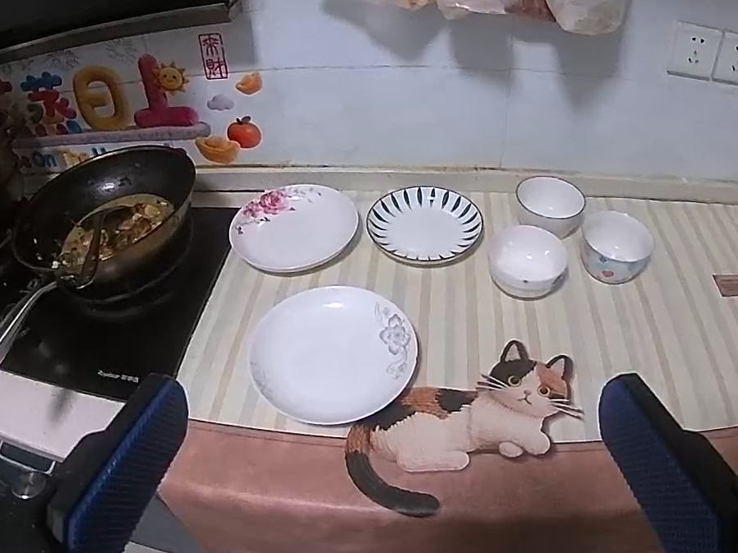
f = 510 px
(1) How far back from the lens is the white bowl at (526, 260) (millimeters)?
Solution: 741
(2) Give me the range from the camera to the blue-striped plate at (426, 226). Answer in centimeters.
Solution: 83.6
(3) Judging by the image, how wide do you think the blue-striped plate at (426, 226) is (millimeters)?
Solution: 190
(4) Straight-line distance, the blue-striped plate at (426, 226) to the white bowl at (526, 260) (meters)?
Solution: 0.181
